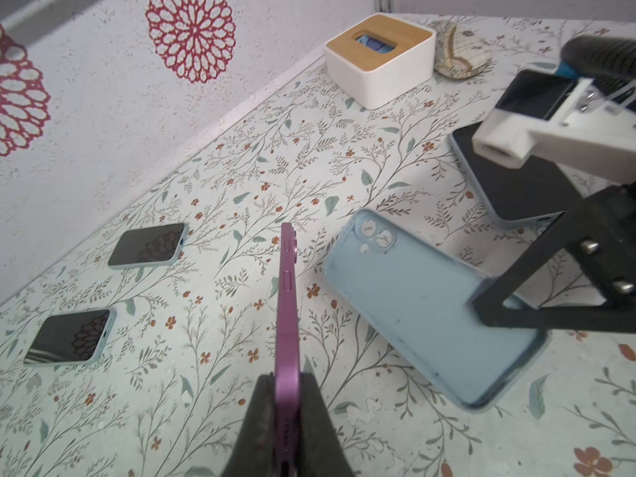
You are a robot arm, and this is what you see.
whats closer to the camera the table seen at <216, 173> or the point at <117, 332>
point at <117, 332>
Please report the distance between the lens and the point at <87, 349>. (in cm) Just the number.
33.5
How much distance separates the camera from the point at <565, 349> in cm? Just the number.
23.1
